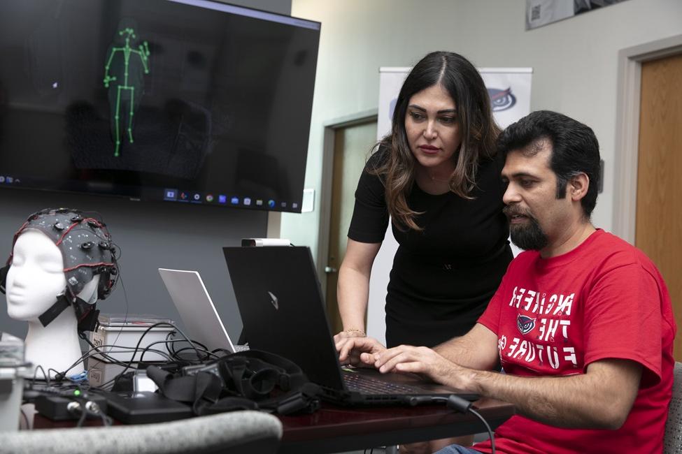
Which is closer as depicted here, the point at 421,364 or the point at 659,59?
the point at 421,364

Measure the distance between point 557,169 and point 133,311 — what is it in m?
1.87

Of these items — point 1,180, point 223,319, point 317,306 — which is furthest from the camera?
point 223,319

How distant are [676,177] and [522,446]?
265 centimetres

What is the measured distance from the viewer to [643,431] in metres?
1.20

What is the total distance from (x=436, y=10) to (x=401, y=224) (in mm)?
3475

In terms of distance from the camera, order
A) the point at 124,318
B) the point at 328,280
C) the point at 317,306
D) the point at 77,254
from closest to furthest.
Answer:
the point at 317,306, the point at 77,254, the point at 124,318, the point at 328,280

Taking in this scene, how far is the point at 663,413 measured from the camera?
4.00 ft

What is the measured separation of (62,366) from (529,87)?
127 inches

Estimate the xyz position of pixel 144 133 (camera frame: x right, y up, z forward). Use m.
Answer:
(-0.74, 0.35, 2.66)

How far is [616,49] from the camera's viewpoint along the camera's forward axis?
3699mm

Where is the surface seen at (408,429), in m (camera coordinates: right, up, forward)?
(0.09, -0.27, 0.93)

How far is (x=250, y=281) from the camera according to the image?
1205 mm

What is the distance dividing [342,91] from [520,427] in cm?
480

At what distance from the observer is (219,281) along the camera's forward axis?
9.67ft

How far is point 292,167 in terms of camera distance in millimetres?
2963

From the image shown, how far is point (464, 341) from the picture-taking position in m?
1.57

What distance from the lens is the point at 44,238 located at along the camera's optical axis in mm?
1188

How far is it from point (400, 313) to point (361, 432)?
1098 mm

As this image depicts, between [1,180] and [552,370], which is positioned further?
[1,180]

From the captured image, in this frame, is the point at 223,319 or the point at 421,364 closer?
the point at 421,364

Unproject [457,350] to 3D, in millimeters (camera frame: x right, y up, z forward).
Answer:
(256, -272, 1546)

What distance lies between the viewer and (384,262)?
4.20 meters
